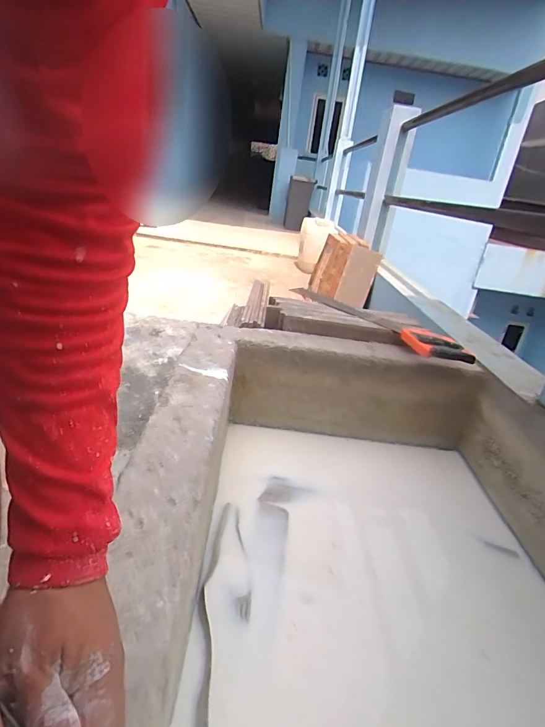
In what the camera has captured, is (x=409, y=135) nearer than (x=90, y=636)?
No

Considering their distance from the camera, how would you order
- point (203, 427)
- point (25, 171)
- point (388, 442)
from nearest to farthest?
1. point (25, 171)
2. point (203, 427)
3. point (388, 442)

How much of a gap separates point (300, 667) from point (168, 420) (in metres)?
0.375

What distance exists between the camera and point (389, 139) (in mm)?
2161

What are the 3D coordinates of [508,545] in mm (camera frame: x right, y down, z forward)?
(458, 353, 779)

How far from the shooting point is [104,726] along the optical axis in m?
0.214

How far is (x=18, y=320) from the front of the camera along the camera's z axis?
0.765 ft

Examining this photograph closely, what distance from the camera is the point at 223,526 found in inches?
28.22

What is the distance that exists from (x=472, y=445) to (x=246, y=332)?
23.67 inches

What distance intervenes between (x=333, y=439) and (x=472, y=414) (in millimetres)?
339

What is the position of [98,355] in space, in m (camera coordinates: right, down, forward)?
(-0.110, -0.005, 0.254)

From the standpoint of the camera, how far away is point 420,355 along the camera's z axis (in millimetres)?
925

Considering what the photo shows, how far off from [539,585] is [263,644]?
1.663ft

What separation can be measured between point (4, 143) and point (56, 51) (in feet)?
0.181

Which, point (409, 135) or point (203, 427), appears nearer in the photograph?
point (203, 427)

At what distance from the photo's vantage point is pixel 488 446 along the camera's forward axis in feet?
2.966

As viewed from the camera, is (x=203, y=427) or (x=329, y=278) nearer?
(x=203, y=427)

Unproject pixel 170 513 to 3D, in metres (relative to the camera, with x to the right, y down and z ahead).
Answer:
(-0.111, 0.163, 0.439)

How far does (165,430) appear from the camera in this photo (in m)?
0.573

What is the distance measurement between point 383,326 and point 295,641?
0.723 metres

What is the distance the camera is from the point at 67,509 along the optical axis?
246 mm

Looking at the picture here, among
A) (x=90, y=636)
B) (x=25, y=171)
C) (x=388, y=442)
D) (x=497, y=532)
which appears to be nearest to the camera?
(x=25, y=171)

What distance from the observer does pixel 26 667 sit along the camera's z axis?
0.212m
